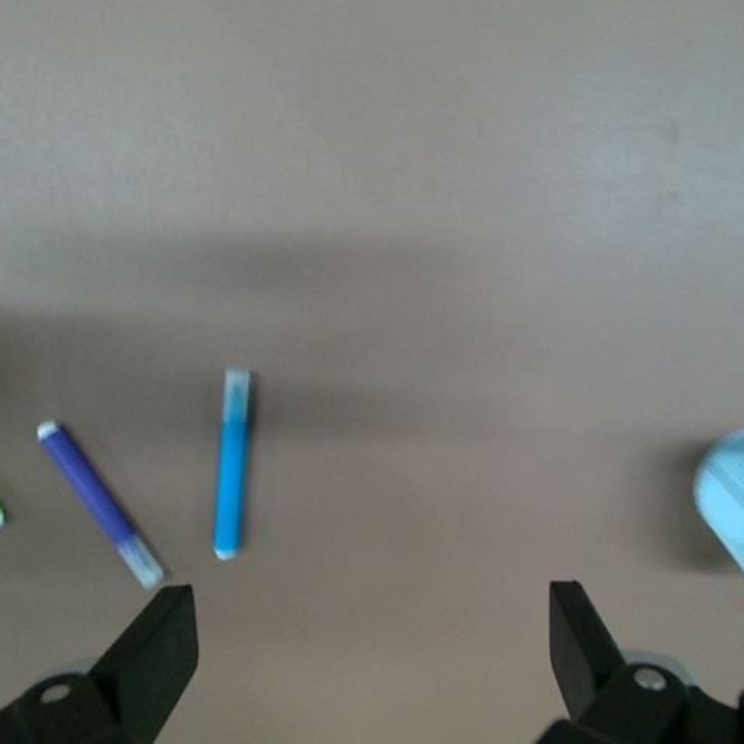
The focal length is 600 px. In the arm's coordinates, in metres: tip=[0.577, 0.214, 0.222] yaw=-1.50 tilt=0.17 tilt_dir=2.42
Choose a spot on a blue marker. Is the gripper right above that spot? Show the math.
Blue marker: at (233, 464)
Going straight down, the gripper lands at: (435, 386)
Offset right in the image: about -0.132 m
Offset up in the image: about -0.053 m
Image right, in the arm's axes = (cos(yaw), sin(yaw)) = (cos(-1.50), sin(-1.50)) = (0.071, -0.997)
Image up, in the arm's axes = (-sin(yaw), cos(yaw)) = (0.997, 0.071)
Move = offset right * image right + offset up * image up = -0.132 * (0.071, -0.997) + (-0.053) * (0.997, 0.071) = (-0.062, 0.128) m
Goal = tip + move = (0.577, 0.214) + (-0.062, 0.128) = (0.515, 0.342) m
Length of the move = sqrt((-0.062)^2 + 0.128^2) = 0.142 m
Lined up (within 0.02 m)? 0.142 >= 0.02, so no
